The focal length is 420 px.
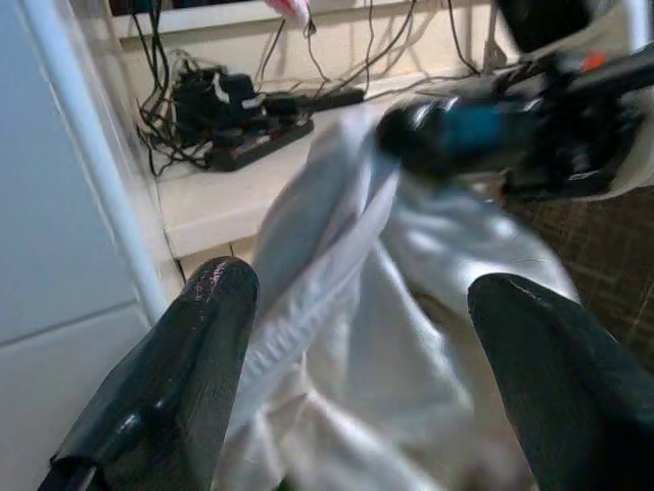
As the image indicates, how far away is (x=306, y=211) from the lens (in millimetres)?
151

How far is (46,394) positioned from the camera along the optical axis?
0.233 metres

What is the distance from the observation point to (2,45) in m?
0.162

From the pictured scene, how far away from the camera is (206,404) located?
0.220ft

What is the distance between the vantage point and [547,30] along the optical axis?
180 mm

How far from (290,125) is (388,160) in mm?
613

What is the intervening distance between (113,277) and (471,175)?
0.608 ft

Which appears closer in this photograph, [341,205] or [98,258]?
[341,205]

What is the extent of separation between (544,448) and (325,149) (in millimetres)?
112

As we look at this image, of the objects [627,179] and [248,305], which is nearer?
[248,305]

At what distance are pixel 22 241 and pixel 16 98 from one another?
65mm

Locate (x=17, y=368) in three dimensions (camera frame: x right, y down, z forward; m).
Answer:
(-0.167, 0.066, 0.220)

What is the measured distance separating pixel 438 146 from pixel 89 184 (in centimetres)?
16.0

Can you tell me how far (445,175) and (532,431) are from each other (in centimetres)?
10.3

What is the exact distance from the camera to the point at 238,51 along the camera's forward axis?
2.806 feet

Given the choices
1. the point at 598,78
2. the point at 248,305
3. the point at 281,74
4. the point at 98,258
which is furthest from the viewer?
the point at 281,74

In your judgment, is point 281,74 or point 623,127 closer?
point 623,127

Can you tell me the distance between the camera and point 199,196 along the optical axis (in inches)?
20.92

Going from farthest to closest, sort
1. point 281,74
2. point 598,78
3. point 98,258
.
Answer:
1. point 281,74
2. point 98,258
3. point 598,78

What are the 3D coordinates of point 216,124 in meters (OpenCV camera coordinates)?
(-0.196, -0.207, 0.709)

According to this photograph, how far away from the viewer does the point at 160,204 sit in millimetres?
522

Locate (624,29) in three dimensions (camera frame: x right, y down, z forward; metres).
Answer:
(0.114, -0.084, 0.160)

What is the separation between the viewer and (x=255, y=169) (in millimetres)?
607
